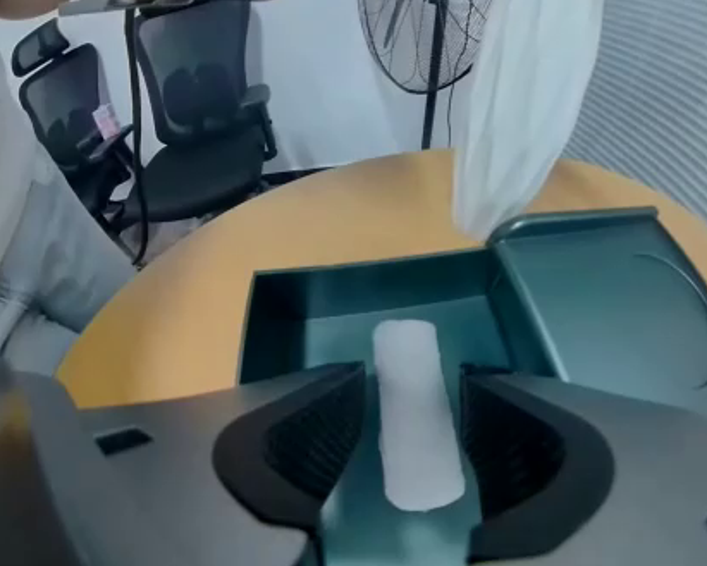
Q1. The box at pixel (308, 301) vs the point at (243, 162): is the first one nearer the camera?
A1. Yep.

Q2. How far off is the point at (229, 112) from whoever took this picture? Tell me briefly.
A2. Close to 0.910 m.

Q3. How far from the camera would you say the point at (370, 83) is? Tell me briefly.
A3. 1.036 m, roughly.

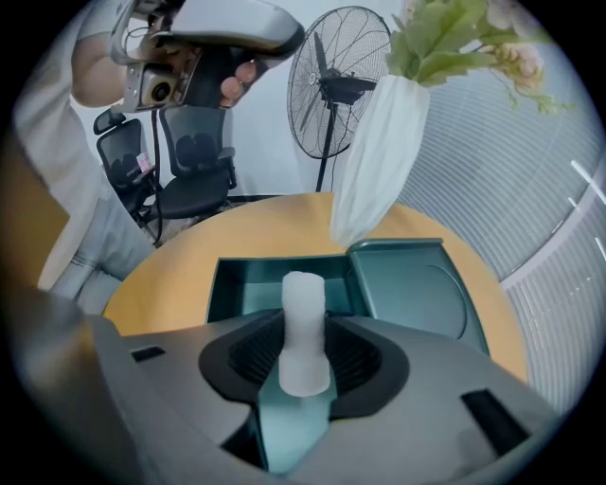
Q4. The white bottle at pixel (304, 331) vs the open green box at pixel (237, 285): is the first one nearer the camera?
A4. Yep.

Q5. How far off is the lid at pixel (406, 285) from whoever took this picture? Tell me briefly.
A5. Close to 0.113 m.

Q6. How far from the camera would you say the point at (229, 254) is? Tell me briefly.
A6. 0.193 m, roughly.

